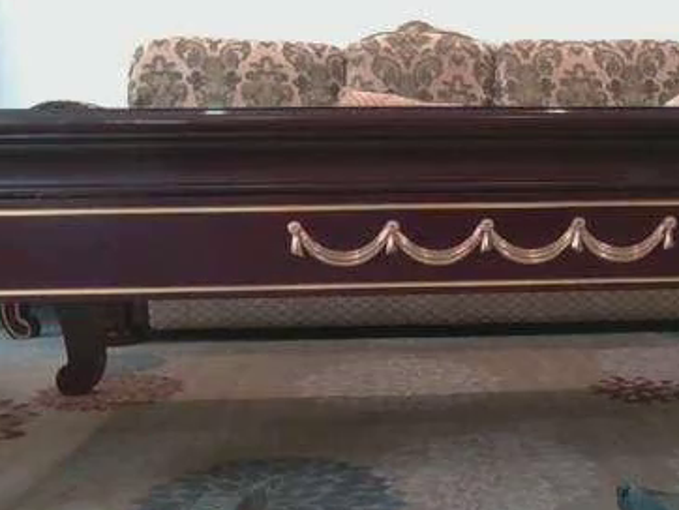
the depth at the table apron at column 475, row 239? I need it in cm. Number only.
86.1
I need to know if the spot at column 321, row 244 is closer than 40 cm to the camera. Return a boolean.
false
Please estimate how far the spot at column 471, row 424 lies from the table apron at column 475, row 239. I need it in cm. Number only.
56.6
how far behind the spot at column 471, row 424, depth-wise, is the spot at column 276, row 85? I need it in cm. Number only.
136.5
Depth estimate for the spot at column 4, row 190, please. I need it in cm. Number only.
86.5
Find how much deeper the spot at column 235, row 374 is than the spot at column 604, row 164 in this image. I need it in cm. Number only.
91.5
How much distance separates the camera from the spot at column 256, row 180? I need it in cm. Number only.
85.5
